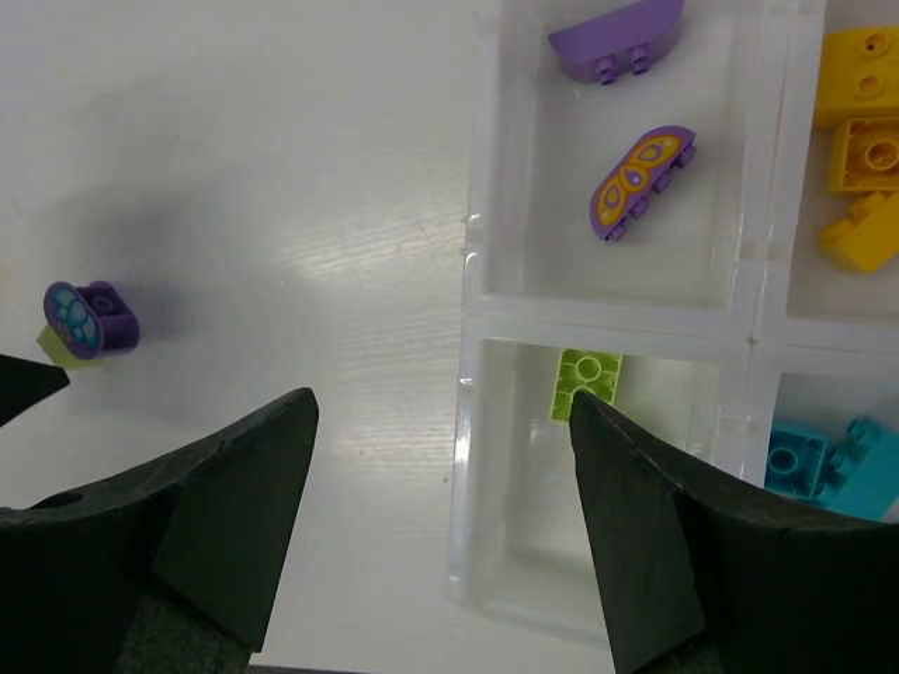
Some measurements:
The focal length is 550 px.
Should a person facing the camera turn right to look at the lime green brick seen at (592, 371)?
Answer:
no
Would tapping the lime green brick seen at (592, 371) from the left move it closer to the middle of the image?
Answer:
no
